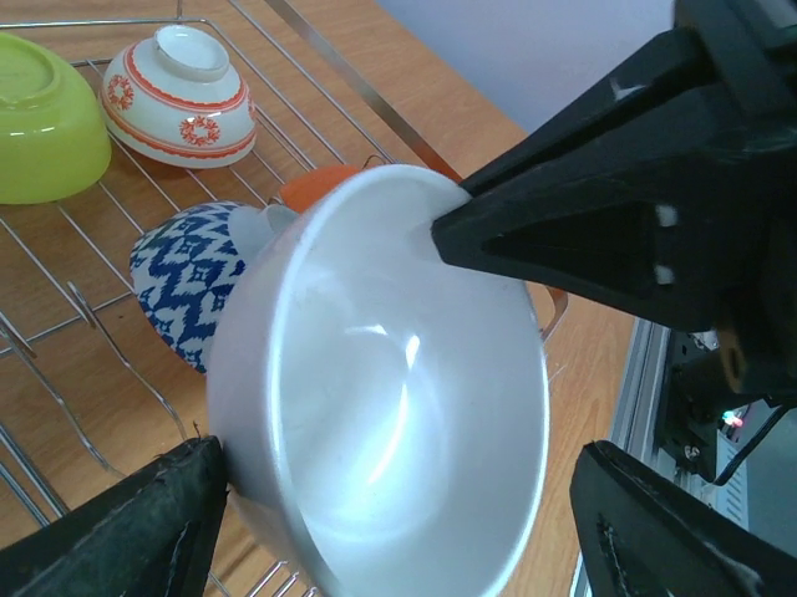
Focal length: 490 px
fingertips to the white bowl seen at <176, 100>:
33 centimeters
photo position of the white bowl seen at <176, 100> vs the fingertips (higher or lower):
higher
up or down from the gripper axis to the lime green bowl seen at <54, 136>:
up
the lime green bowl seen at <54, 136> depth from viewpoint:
28 centimeters
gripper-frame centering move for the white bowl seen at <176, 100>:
left 15 centimeters; up 5 centimeters
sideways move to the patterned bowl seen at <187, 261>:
left 9 centimeters
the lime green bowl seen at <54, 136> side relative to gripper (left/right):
left
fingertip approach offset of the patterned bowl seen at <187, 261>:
12 centimeters
